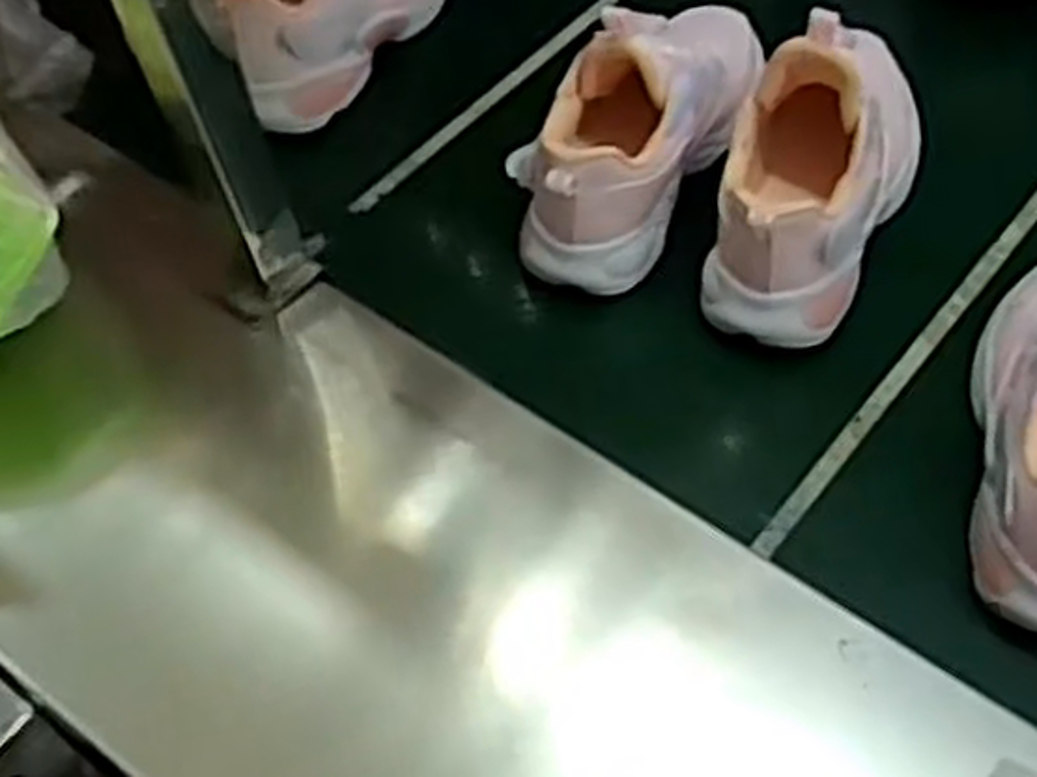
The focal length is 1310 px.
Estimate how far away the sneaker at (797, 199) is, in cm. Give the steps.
Edge pixels: (878, 34), (726, 333)
Physical size across the view ≈ 17.7 cm
Size in pixels = √((878 - 726)² + (333 - 34)²) = 335 px
Depth = focal length · physical size / size in pixels = 1310 · 17.7 / 335 = 69.2 cm
